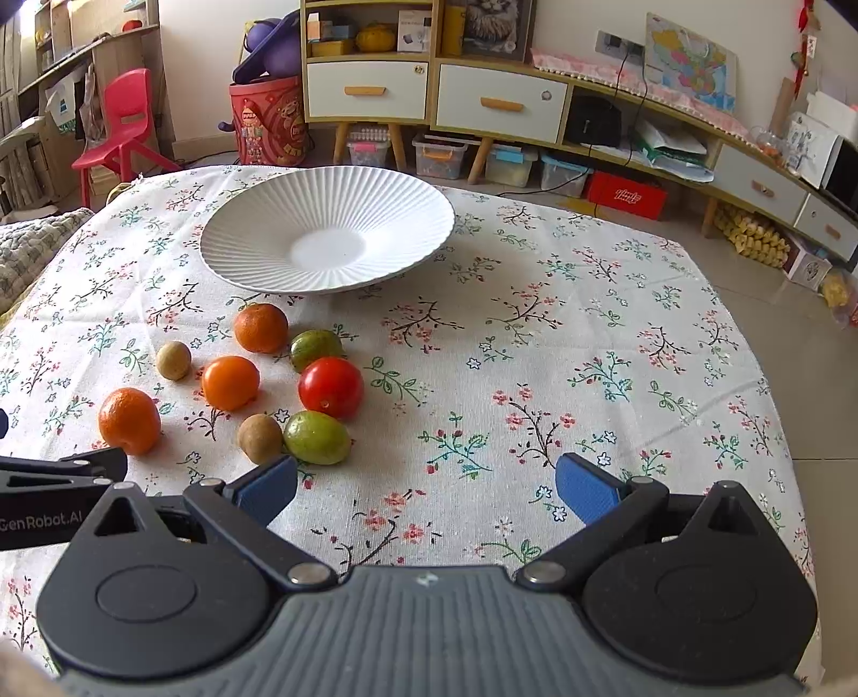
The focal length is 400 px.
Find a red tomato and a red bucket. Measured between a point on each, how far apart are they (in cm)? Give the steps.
Red tomato: at (332, 383), depth: about 21.1 cm
Red bucket: at (269, 107), depth: about 101.1 cm
Gap across the image: about 94.6 cm
Depth gap = 101.1 - 21.1 = 80.0 cm
Straight-line distance = sqrt(gap across the image^2 + depth gap^2) = sqrt(94.6^2 + 80.0^2) = 123.9 cm
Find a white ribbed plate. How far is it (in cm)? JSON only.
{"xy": [323, 228], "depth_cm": 35.3}
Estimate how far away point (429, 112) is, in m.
1.00
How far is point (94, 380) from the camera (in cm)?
22.7
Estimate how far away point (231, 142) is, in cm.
133.3
